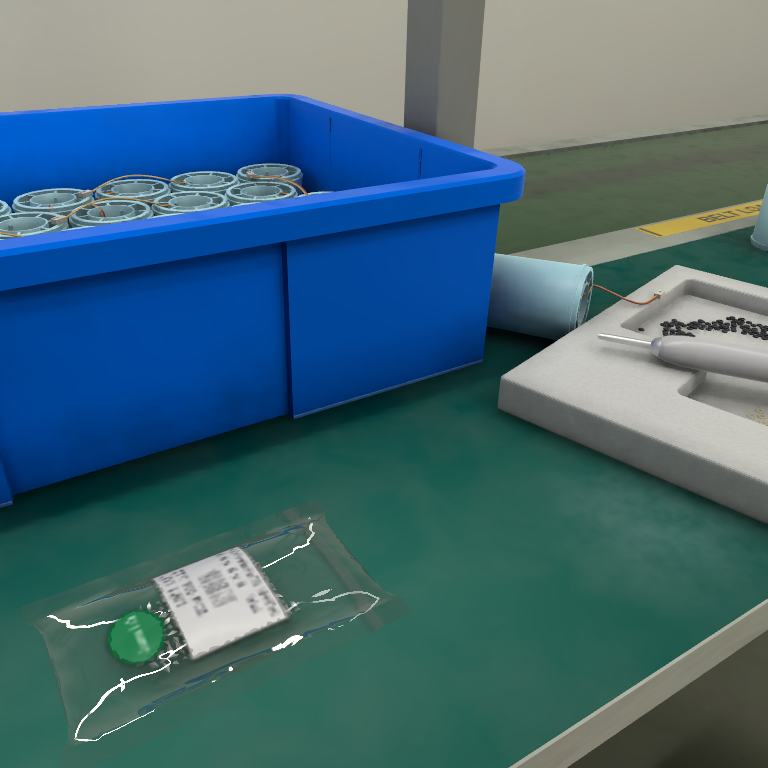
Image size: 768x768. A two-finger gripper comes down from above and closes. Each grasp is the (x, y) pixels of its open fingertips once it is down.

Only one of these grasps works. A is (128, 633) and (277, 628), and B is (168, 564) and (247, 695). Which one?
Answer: B

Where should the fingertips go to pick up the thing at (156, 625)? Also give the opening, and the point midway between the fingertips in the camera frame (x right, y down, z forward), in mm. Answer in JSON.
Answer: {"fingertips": [[76, 655], [307, 601]], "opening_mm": 83, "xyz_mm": [-68, 89, 268]}

